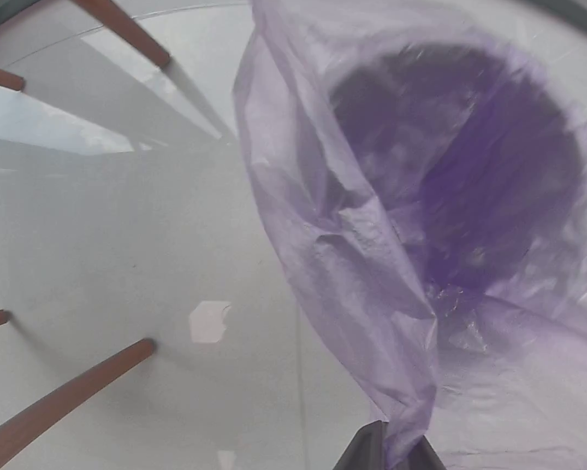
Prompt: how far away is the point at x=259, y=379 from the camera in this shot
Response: About 40.4 cm.

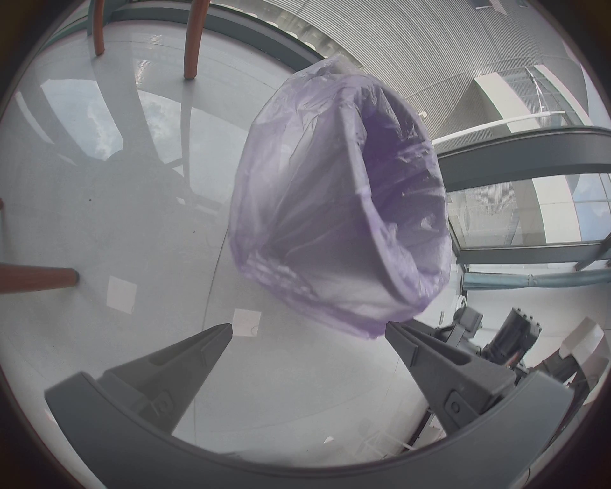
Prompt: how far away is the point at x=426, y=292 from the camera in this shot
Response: About 11.9 cm.

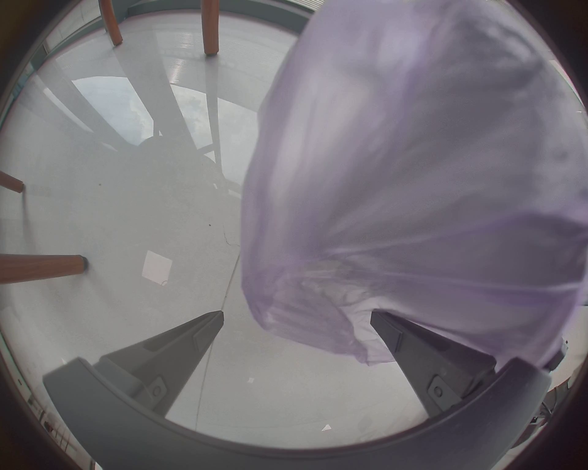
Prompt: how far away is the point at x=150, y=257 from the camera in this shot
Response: About 16.2 cm.

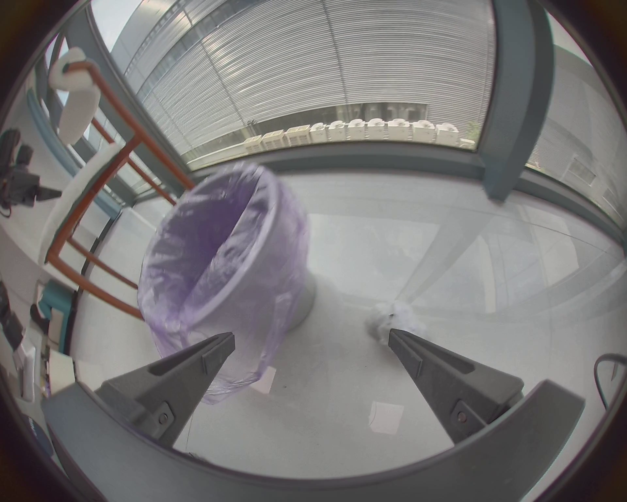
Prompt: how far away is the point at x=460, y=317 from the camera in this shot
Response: About 24.2 cm.

